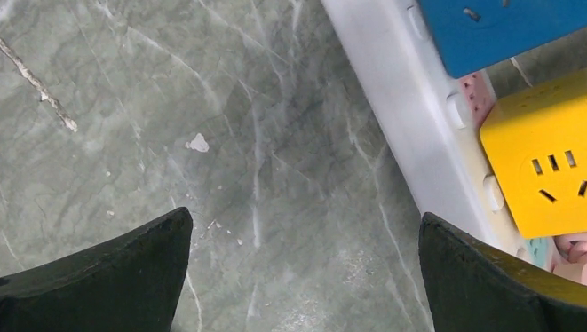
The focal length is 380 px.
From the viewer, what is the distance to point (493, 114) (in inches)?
6.80

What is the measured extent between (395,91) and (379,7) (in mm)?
34

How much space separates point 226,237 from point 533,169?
165mm

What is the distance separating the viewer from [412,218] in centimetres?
23.4

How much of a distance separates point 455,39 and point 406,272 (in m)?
0.146

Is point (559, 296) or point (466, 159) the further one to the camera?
point (466, 159)

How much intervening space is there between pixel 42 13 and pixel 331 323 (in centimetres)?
23.9

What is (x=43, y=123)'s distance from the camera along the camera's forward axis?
0.216 meters

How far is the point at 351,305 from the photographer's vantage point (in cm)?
23.8

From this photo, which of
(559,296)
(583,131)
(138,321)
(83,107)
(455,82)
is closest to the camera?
(559,296)

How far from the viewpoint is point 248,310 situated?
0.768ft

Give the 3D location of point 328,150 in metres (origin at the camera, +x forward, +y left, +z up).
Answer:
(0.227, -0.021, 0.009)

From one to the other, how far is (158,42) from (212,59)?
0.030 metres

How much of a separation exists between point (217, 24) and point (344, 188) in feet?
0.386

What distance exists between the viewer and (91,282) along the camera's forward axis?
0.086 metres

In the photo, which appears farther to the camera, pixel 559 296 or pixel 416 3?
pixel 416 3

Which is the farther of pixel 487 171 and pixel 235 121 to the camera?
pixel 235 121

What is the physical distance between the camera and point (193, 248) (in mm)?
228

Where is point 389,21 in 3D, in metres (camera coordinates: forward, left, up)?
(0.153, -0.039, 0.058)

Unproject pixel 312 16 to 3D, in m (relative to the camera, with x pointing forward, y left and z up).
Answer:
(0.218, -0.011, 0.085)

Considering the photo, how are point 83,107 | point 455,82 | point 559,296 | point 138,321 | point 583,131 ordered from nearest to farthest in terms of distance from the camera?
point 559,296 < point 138,321 < point 583,131 < point 455,82 < point 83,107

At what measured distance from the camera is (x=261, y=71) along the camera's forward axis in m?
0.220

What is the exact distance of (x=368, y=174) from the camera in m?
0.230
